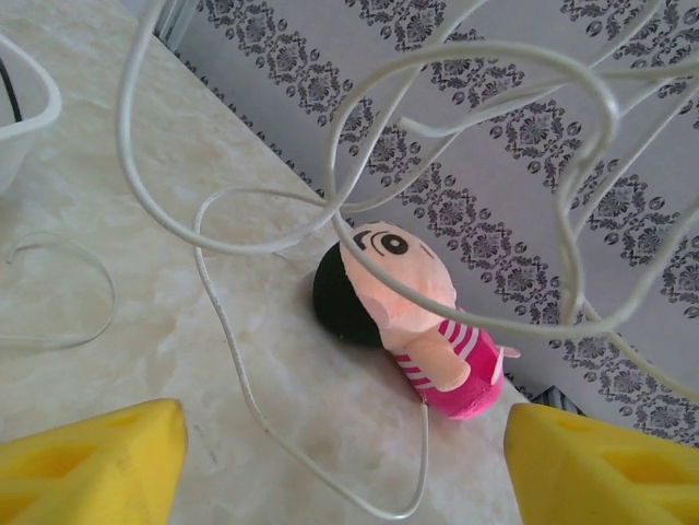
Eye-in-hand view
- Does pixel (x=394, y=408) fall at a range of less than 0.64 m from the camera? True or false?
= true
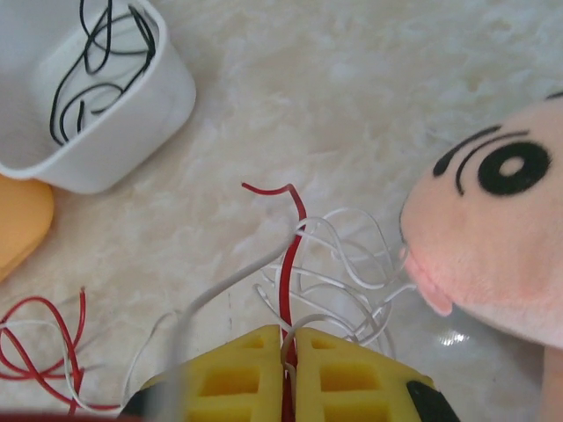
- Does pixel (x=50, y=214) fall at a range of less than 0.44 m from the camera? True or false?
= true
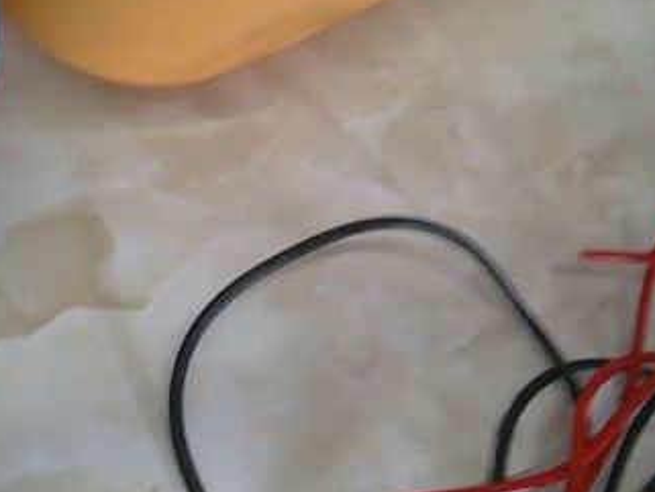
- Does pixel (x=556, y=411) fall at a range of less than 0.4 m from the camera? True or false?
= true
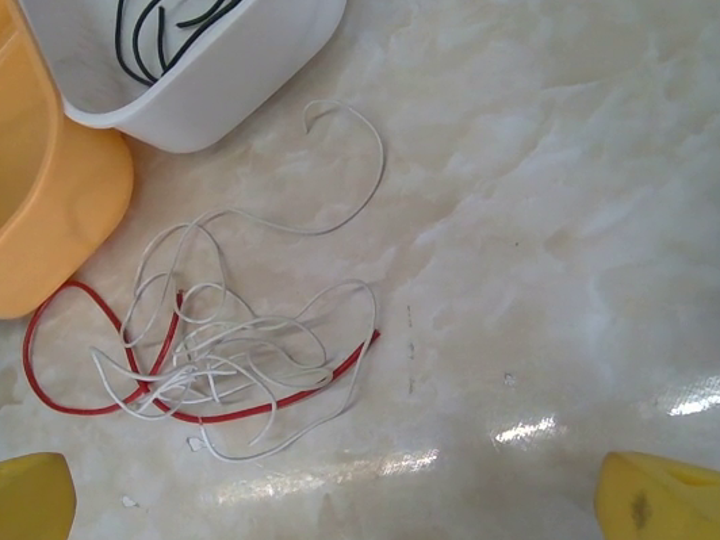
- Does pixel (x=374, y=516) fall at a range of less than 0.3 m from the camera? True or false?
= true
